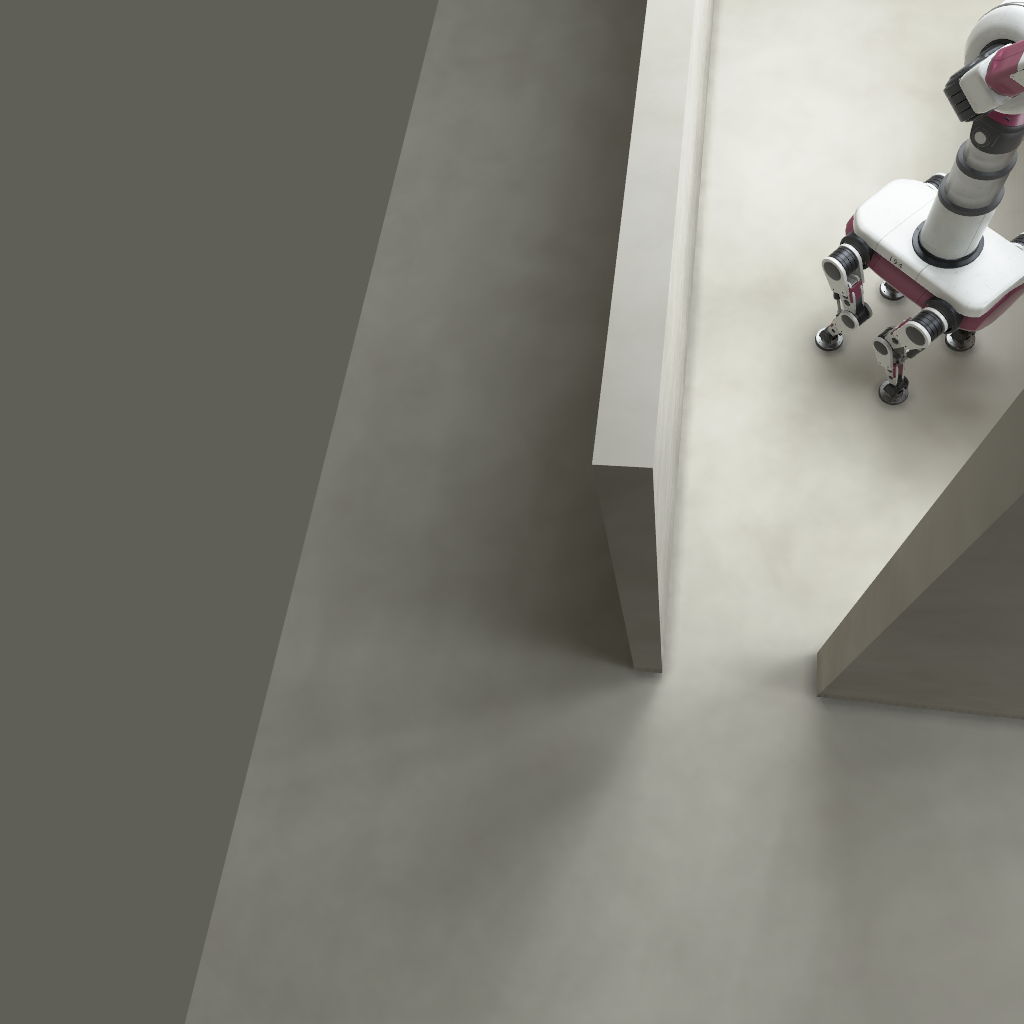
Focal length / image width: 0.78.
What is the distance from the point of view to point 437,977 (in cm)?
242.9

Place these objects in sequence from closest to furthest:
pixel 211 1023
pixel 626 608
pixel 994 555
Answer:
pixel 994 555 < pixel 626 608 < pixel 211 1023

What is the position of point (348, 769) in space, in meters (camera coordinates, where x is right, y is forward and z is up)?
(-0.550, 2.712, -0.867)

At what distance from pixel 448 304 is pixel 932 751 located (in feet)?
7.86

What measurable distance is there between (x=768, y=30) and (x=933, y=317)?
200.0 centimetres

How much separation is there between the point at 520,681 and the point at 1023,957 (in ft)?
5.23

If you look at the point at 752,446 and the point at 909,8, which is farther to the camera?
the point at 909,8

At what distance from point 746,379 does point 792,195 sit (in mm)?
874

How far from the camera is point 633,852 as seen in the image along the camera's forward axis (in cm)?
246.1

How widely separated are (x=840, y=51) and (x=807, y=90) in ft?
0.84

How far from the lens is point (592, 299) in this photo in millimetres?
3244

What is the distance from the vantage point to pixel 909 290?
8.111 ft

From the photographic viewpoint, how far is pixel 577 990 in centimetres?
235.1

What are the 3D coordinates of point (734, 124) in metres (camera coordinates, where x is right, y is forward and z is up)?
(0.952, 3.448, 1.659)

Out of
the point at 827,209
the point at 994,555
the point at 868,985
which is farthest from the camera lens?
the point at 827,209

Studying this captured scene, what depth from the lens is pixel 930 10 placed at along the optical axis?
3.49m

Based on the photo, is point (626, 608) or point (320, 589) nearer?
point (626, 608)

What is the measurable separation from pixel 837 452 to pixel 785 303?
0.65m

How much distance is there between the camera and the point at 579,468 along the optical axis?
2.98m

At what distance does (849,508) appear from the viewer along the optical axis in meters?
2.74

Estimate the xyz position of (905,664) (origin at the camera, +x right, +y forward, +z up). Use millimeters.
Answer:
(970, 1986, -376)

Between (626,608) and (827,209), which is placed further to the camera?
(827,209)

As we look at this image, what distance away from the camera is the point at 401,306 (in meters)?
3.40
